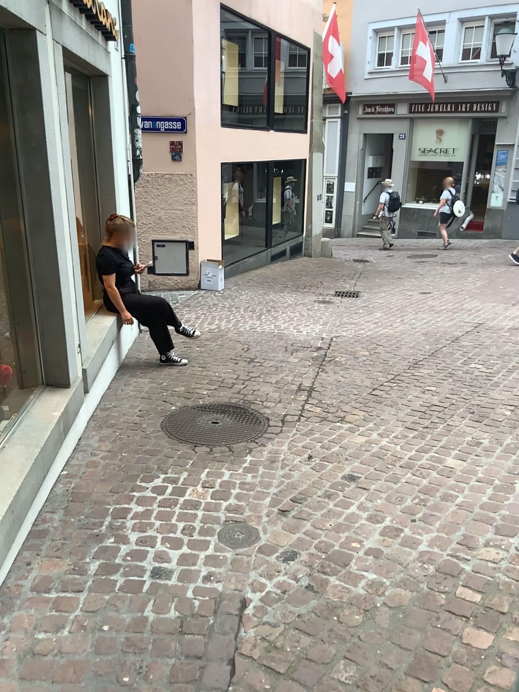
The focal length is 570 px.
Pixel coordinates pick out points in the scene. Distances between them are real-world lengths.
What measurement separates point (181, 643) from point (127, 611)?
26cm

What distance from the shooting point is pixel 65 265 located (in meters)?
3.26

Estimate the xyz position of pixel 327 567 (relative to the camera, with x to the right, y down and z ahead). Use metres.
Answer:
(0.29, 0.96, 2.40)

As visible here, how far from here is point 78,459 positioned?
335 centimetres

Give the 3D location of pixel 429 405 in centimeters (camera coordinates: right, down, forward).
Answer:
(122, 48, 411)

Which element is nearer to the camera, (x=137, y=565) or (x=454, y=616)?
(x=454, y=616)

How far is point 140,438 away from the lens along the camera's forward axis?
145 inches

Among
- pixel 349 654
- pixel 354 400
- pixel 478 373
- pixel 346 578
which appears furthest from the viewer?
pixel 478 373

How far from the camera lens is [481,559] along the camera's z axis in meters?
2.35

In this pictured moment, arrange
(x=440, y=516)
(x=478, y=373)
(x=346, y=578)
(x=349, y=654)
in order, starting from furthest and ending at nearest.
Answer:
(x=478, y=373) > (x=440, y=516) > (x=346, y=578) > (x=349, y=654)

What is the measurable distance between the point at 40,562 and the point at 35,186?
1905mm

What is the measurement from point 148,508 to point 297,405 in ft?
5.44

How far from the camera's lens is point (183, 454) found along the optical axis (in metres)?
3.47

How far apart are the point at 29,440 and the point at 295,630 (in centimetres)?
155

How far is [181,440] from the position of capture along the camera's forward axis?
12.0 ft

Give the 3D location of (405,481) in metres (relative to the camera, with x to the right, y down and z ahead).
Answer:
(0.78, 0.76, 3.06)

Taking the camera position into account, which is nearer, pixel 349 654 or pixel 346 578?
pixel 349 654

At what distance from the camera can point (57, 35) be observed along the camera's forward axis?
327cm

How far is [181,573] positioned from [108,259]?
122 inches

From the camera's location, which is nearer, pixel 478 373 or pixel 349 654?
pixel 349 654

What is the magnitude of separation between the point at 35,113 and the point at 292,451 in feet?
7.75

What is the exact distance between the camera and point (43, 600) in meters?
2.19

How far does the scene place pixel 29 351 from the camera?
133 inches
